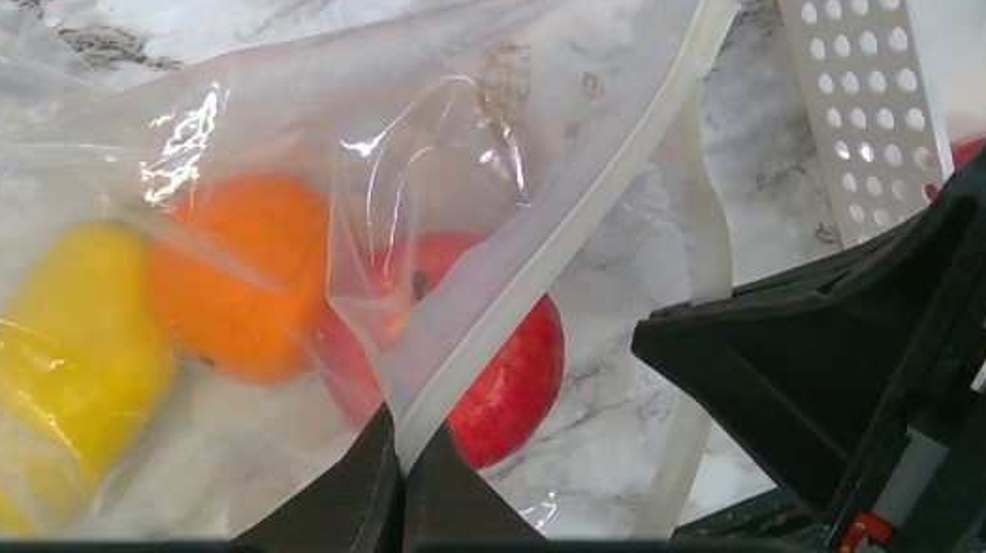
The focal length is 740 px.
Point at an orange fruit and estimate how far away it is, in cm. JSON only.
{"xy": [238, 269], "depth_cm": 24.4}
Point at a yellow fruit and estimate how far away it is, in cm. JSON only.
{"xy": [74, 373], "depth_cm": 25.6}
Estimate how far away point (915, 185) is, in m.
0.278
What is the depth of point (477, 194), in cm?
31.5
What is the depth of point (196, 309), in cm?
24.9
